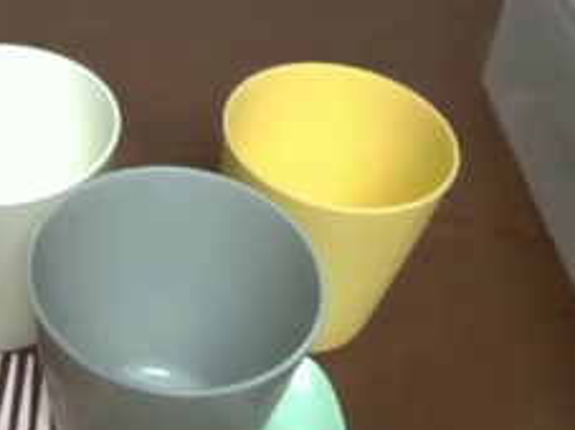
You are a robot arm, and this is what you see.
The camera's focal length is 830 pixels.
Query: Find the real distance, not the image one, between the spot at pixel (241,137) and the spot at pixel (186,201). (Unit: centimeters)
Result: Roughly 4.7 centimeters.
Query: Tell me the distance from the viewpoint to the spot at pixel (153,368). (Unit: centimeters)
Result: About 28.1 centimeters from the camera.
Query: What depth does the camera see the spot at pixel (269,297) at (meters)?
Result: Close to 0.239 meters.
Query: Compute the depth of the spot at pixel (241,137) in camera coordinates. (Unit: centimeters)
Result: Depth: 28.0 centimeters.
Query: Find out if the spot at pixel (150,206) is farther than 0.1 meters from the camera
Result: yes
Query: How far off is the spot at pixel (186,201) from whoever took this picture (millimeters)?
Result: Maybe 241 millimeters.
